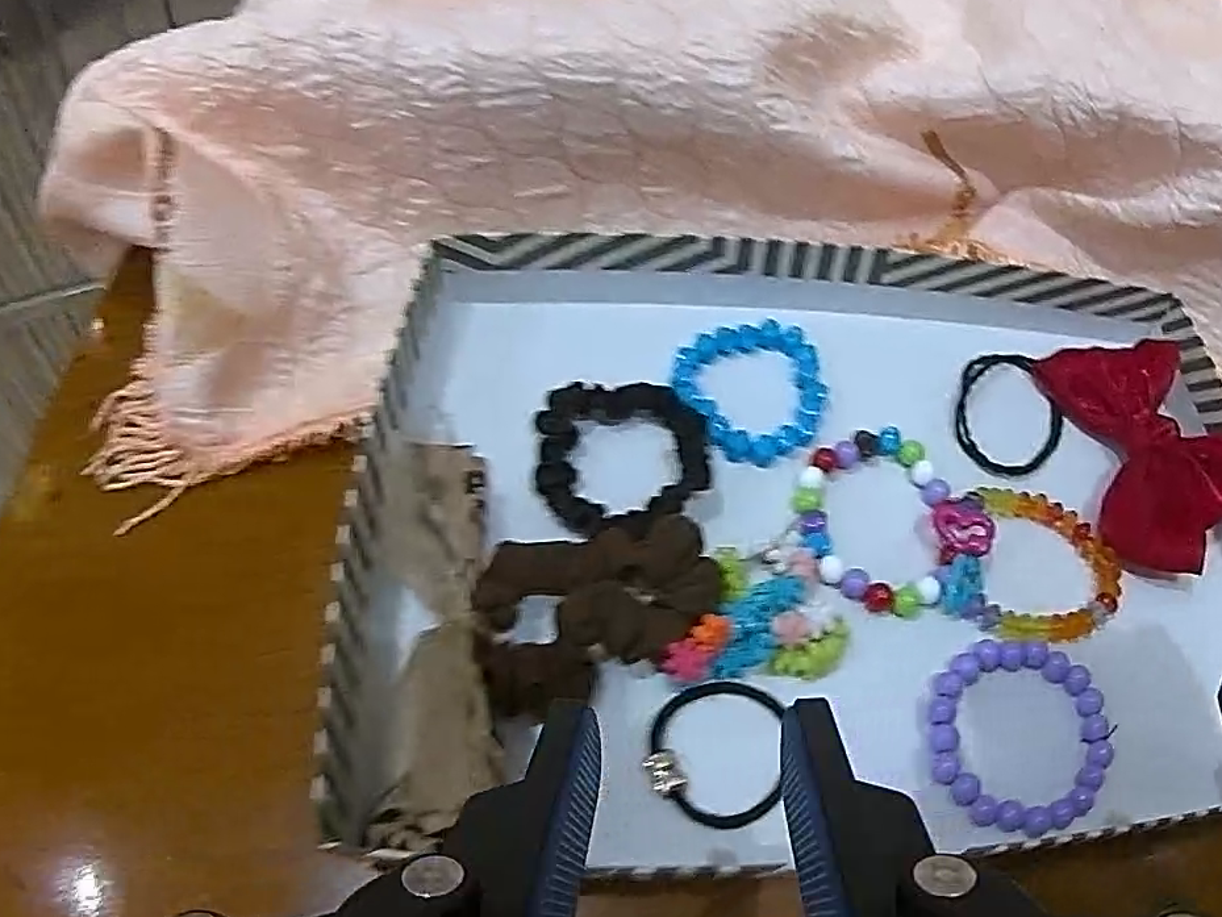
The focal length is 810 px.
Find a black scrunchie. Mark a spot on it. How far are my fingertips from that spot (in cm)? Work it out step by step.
Where the fingertips would meet: at (692, 726), depth ≈ 13.1 cm
Black scrunchie: at (579, 401), depth ≈ 28.4 cm
Ahead = object depth - fingertip depth = 28.4 - 13.1 = 15.3 cm
Right of the fingertips ≈ -4.1 cm
Down from the fingertips ≈ -7.5 cm
Distance = √(ahead² + right² + down²) = √(15.3² + (-4.1)² + (-7.5)²) = 17.5 cm
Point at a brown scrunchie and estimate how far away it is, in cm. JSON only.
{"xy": [630, 591], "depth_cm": 23.8}
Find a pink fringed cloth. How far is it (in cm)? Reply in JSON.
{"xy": [755, 9], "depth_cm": 28.7}
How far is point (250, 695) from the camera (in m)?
0.235
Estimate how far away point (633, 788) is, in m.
0.227
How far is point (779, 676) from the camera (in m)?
0.248
